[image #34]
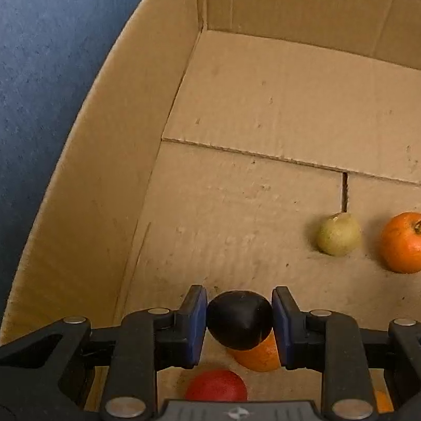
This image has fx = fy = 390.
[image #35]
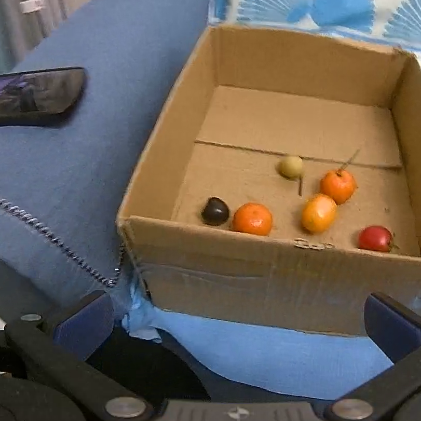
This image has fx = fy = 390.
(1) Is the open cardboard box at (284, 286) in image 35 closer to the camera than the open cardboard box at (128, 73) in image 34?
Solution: no
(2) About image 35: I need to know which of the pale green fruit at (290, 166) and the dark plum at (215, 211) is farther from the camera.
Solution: the pale green fruit
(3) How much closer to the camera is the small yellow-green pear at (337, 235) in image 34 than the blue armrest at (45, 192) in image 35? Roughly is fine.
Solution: 5 cm
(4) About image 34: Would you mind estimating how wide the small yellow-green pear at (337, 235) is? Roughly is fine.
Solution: 3 cm
